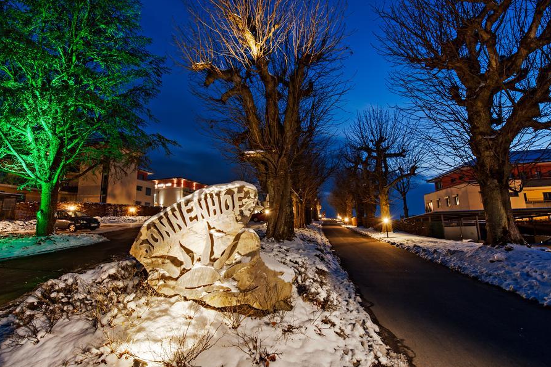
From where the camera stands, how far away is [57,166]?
11480 mm

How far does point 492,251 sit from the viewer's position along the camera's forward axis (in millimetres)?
8860

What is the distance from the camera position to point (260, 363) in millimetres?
3015

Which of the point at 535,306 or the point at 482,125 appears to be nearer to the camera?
the point at 535,306

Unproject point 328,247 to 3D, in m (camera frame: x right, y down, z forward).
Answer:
(2.79, 3.41, 13.95)

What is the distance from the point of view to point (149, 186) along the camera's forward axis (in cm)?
4541

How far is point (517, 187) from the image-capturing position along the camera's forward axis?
111 ft

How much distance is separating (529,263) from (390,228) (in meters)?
17.2

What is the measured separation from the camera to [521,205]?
107 feet

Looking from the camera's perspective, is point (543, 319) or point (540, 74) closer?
point (543, 319)

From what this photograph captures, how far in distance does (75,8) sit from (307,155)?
16.5 metres

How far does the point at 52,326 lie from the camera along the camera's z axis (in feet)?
10.2

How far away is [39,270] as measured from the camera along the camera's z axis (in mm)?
6092

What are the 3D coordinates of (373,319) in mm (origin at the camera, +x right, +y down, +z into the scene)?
(1761, 2467, 4842)

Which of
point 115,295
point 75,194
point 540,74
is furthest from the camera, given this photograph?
point 75,194

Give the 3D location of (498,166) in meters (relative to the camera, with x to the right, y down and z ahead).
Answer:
(8.05, -0.65, 9.78)

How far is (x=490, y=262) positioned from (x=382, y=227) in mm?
16365

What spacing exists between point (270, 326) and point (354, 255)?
903cm

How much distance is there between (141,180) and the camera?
143 ft

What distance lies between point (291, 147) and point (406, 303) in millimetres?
7146

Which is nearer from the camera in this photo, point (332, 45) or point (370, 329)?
point (370, 329)

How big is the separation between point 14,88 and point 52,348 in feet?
37.8

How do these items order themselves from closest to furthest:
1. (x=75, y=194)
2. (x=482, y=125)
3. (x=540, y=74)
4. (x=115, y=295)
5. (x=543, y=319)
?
(x=115, y=295) < (x=543, y=319) < (x=540, y=74) < (x=482, y=125) < (x=75, y=194)
